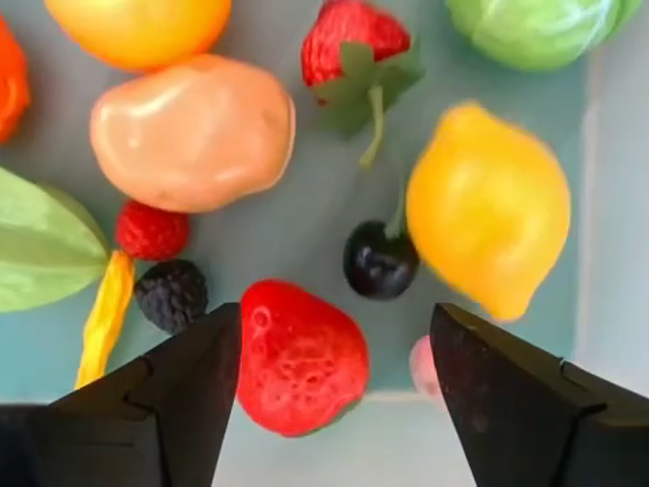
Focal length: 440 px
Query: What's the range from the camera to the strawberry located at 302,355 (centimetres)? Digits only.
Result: 11.9
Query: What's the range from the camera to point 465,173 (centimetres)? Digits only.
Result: 11.5
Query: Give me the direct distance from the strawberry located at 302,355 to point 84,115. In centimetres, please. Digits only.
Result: 10.9
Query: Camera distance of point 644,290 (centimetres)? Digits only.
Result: 15.4
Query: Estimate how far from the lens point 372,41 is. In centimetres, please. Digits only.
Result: 11.6
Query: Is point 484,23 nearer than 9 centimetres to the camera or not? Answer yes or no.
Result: No
